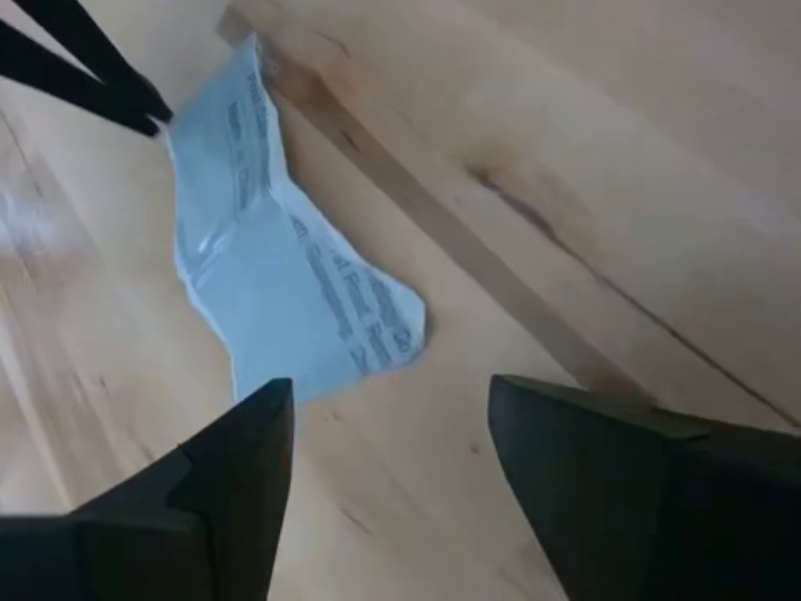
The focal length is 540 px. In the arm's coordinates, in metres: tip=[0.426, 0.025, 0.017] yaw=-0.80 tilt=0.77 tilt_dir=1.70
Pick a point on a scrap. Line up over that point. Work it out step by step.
Scrap: at (289, 269)
Going straight down, the gripper lands at: (438, 389)
Gap right in the picture ≈ -0.045 m
Gap up in the picture ≈ 0.031 m
Picture right, in the arm's axes = (cos(yaw), sin(yaw)) = (cos(-0.80), sin(-0.80)) = (0.697, -0.717)
Picture up, in the arm's axes = (-sin(yaw), cos(yaw)) = (0.717, 0.697)
Move = gap right × picture right + gap up × picture up = -0.045 × (0.697, -0.717) + 0.031 × (0.717, 0.697) = (-0.009, 0.054) m
Goal = tip + move = (0.426, 0.025) + (-0.009, 0.054) = (0.417, 0.079) m
Distance to move = √((-0.009)² + 0.054²) = 0.055 m
Lined up to begin with (within 0.02 m)? 0.055 ≥ 0.02, so no
